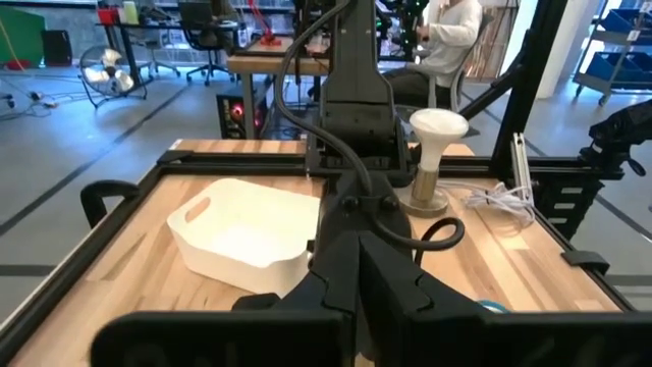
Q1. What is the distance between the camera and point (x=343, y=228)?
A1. ~20.9 cm.

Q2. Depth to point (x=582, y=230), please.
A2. ~195.5 cm.

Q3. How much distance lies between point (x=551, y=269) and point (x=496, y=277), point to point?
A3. ~9.3 cm.

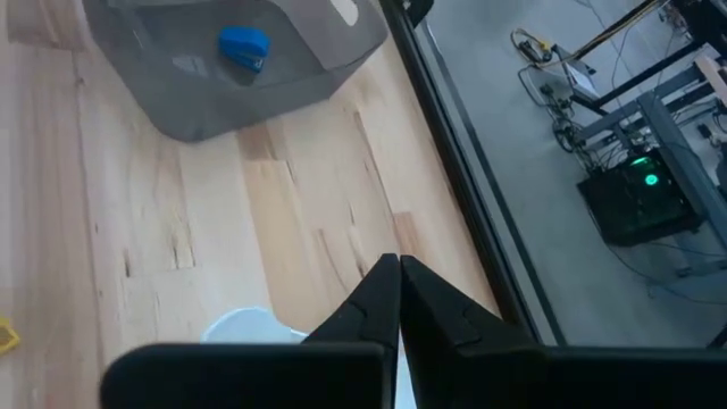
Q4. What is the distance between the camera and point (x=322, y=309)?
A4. ~27.2 cm.

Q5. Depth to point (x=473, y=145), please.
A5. ~213.1 cm.

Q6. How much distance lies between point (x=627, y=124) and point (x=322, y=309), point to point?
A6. ~319.0 cm.

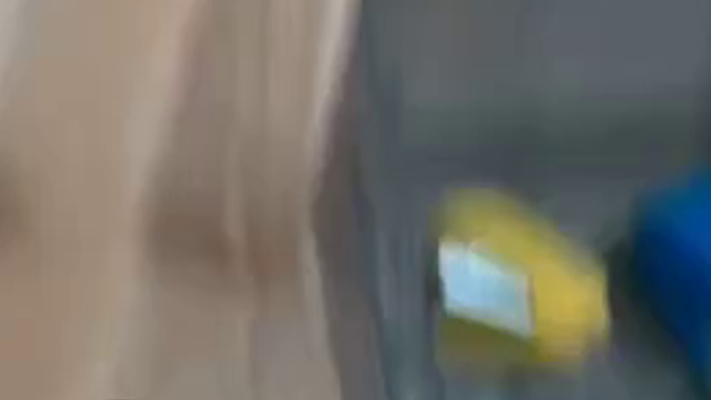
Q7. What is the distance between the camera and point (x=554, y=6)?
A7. ~24.3 cm.

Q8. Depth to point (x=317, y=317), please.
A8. ~21.0 cm.

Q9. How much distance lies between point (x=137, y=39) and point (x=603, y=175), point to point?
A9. ~12.1 cm.

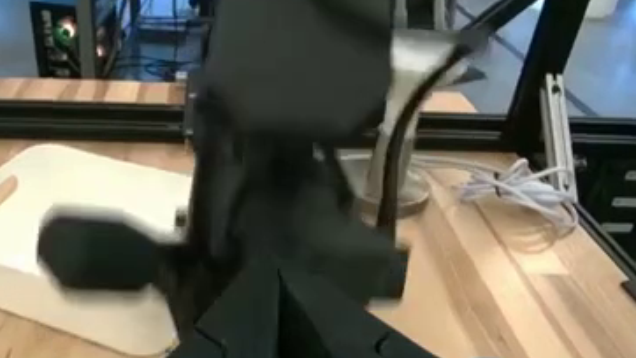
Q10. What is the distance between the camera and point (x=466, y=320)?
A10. ~49.8 cm.

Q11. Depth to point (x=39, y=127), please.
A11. ~65.2 cm.

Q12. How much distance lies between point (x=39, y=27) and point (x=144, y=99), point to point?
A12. ~184.5 cm.

